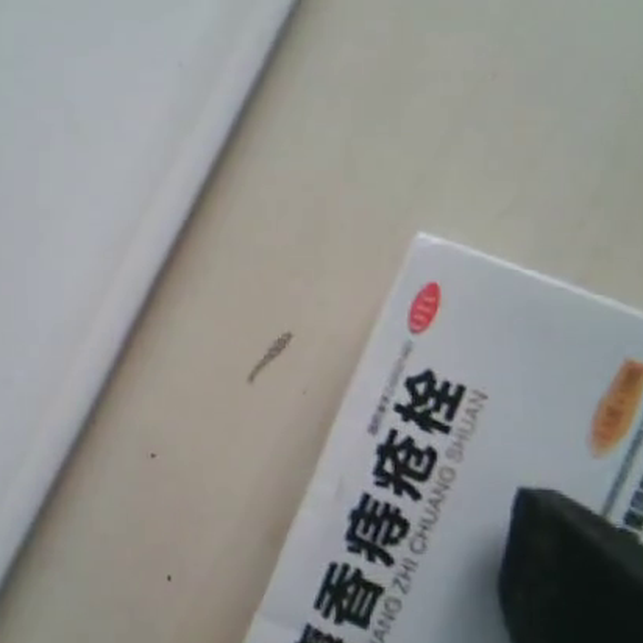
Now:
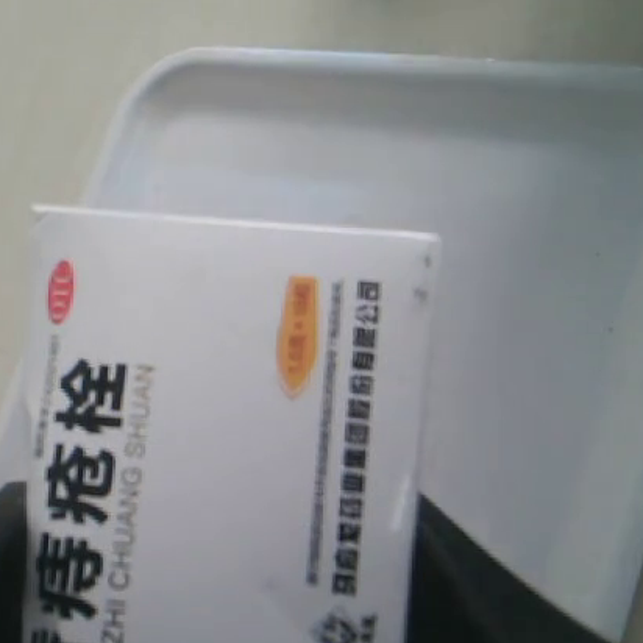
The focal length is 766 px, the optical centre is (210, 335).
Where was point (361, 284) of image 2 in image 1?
moved
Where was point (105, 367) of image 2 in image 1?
moved
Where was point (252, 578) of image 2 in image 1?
moved
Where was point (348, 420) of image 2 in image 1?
moved
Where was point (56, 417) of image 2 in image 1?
moved
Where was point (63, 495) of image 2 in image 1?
moved
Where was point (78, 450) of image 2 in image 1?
moved
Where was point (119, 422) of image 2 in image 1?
moved
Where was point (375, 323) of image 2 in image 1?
moved
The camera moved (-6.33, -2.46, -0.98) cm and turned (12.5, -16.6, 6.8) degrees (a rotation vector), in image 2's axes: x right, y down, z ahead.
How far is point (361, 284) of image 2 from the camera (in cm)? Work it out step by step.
Match in image 1: it moved, so can't triangulate
Depth ≈ 9.2 cm
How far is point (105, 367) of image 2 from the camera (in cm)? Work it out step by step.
Match in image 1: it moved, so can't triangulate
Depth ≈ 9.4 cm
